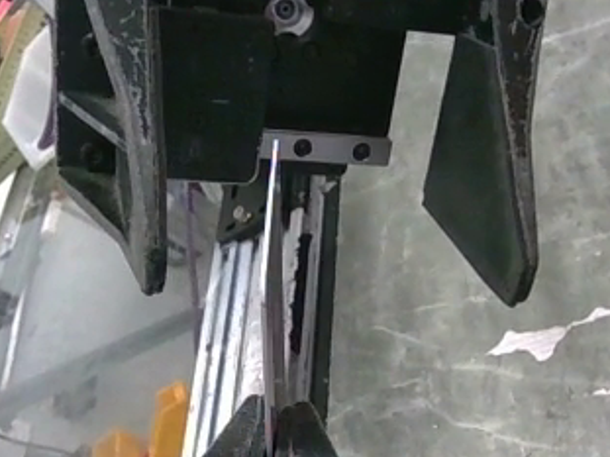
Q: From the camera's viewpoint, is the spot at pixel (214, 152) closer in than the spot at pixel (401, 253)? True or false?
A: true
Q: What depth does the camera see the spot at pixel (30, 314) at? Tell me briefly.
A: Roughly 819 mm.
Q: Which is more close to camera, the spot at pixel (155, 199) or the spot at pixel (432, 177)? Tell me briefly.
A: The spot at pixel (155, 199).
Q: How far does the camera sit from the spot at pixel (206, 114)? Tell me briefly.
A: 230 mm, roughly.
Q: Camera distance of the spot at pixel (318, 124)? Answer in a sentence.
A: The camera is 253 mm from the spot at pixel (318, 124).
